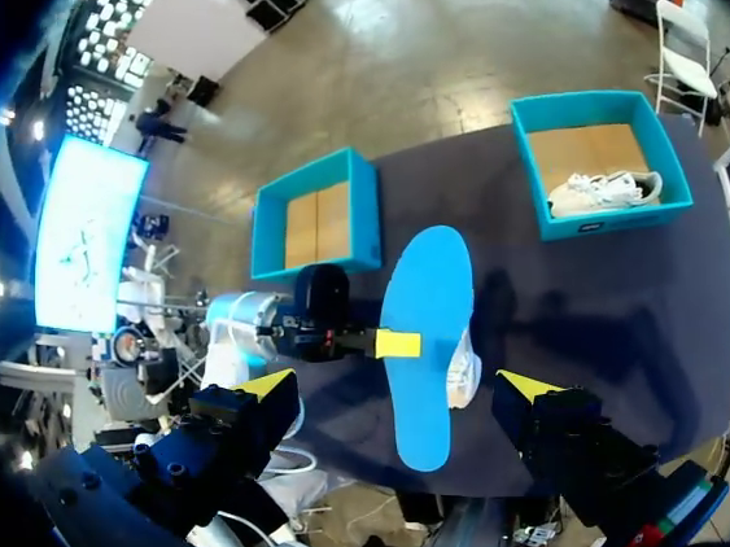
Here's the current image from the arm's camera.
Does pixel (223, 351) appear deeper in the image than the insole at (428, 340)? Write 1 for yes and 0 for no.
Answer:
1
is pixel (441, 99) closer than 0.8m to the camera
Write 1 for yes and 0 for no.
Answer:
0
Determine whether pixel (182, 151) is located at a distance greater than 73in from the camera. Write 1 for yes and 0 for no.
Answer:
1
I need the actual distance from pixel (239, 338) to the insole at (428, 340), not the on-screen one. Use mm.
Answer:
Looks like 265mm.
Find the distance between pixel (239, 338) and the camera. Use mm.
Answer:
About 352mm.
